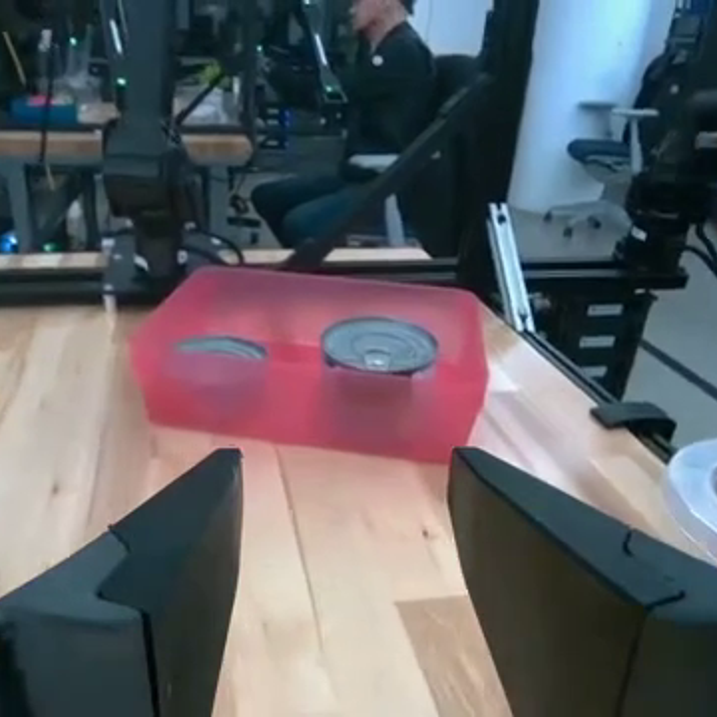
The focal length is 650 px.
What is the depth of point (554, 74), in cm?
354.5
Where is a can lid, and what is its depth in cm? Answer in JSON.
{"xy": [375, 345], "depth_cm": 46.6}
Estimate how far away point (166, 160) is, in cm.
63.2
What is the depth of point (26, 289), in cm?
69.3
